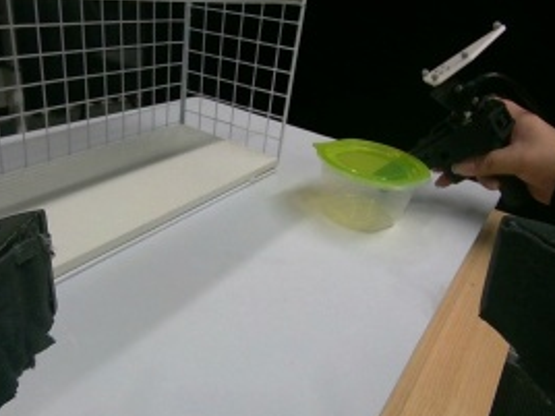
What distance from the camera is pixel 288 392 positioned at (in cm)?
26.1

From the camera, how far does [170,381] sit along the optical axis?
0.250 meters

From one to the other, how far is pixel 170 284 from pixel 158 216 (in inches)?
3.18

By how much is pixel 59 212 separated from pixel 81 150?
166 mm

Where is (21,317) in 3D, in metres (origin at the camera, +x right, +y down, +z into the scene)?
(-0.046, 0.020, 0.075)

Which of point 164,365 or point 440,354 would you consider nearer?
point 164,365

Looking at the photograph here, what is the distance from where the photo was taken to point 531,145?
44.3 cm

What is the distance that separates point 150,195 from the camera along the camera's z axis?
0.413 metres

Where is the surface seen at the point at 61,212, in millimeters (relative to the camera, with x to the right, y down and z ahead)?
(-183, 3, 362)

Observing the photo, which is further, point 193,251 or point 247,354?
point 193,251

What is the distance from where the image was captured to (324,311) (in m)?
0.333

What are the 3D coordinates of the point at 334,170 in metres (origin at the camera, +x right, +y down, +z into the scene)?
(0.051, -0.035, 0.429)

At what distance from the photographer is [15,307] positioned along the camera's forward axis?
7.3 centimetres

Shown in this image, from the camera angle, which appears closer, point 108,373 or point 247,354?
point 108,373

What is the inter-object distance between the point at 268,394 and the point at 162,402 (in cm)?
6.0

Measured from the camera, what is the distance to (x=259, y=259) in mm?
378

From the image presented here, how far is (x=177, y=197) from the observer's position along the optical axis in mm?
420

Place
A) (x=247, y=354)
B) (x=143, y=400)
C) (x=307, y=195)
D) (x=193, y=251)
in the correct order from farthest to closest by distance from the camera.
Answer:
(x=307, y=195) → (x=193, y=251) → (x=247, y=354) → (x=143, y=400)

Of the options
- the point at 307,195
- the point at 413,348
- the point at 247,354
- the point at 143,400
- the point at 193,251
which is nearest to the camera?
the point at 143,400

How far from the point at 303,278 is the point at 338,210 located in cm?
10.7

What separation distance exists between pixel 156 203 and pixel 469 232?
321 mm

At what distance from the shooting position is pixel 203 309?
0.310 m

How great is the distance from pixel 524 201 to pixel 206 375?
0.382 m
